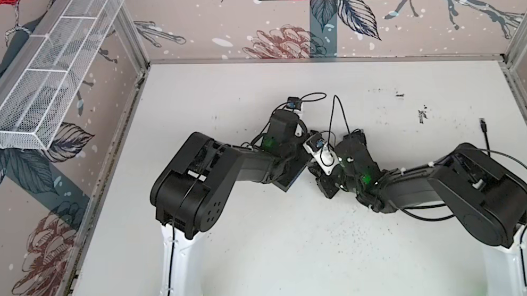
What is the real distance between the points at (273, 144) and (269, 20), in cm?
49.4
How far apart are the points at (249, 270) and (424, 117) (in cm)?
61.6
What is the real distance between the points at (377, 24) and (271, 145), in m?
0.584
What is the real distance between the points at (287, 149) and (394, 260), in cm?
33.8
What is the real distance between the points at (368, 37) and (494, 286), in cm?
80.2
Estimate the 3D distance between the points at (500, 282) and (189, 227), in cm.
48.5
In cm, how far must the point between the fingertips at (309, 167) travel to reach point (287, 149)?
11.8
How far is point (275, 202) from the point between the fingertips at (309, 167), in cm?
12.1
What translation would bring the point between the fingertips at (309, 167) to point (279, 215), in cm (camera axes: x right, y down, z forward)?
-7.0, 9.9, -6.9
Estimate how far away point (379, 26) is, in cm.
122.5
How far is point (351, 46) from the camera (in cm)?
126.7
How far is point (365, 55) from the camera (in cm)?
129.2
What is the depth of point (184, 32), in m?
1.225
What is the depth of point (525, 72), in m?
1.267
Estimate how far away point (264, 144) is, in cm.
83.9
